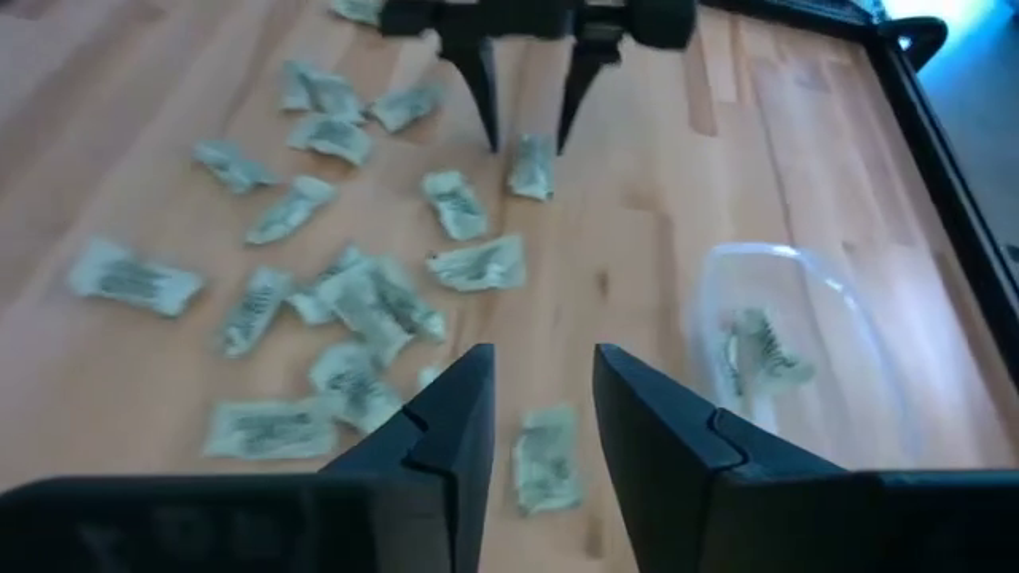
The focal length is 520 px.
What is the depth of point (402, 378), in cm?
26.9
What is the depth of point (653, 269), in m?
0.335
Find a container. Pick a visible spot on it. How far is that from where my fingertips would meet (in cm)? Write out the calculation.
Where the fingertips would meet: pixel (556, 373), depth ≈ 10.9 cm
Container: pixel (804, 379), depth ≈ 30.1 cm
Forward = object depth - fingertip depth = 30.1 - 10.9 = 19.2 cm
Right of the fingertips ≈ 16.5 cm
Down from the fingertips ≈ 3.7 cm
Straight-line distance = √(forward² + right² + down²) = √(19.2² + 16.5² + 3.7²) = 25.6 cm
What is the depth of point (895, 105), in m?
0.490
